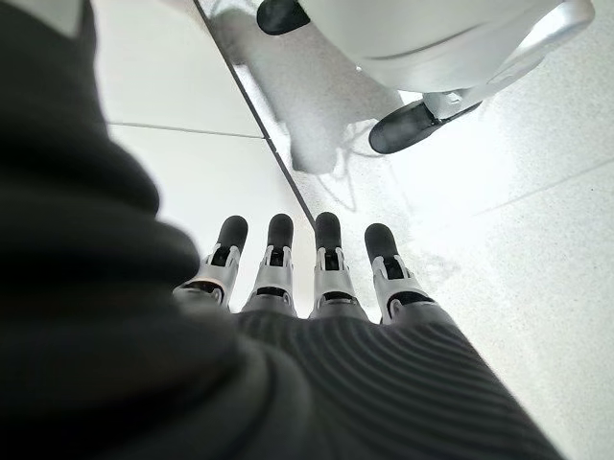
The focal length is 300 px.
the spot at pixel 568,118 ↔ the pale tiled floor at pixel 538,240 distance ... 19.5 centimetres
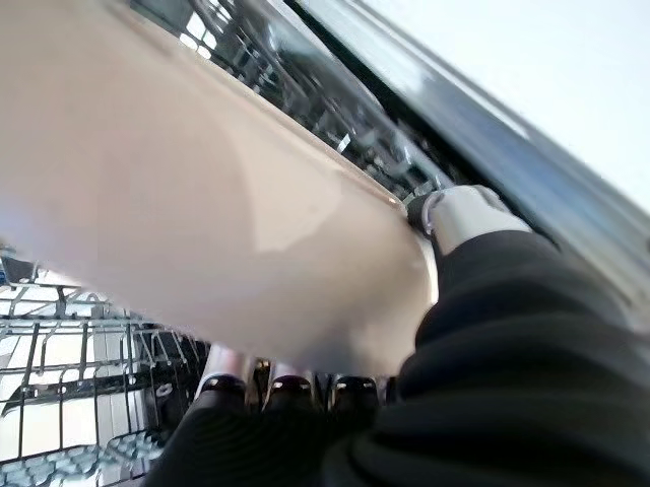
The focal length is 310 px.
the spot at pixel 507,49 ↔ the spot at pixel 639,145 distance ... 8.4 centimetres
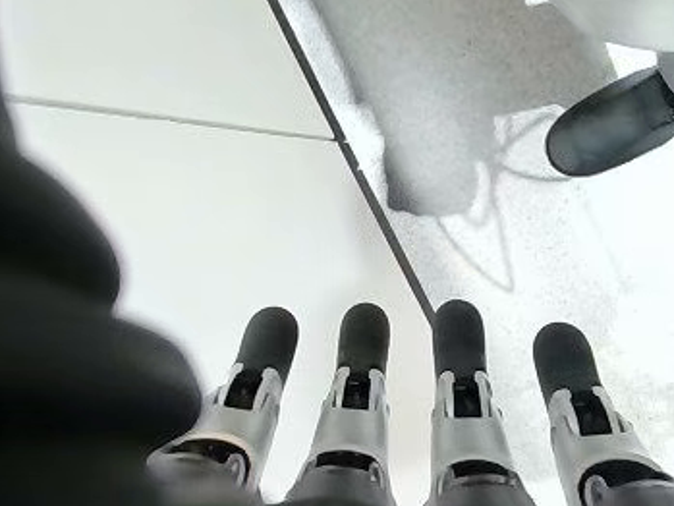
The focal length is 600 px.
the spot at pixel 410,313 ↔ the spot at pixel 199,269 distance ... 26.0 centimetres
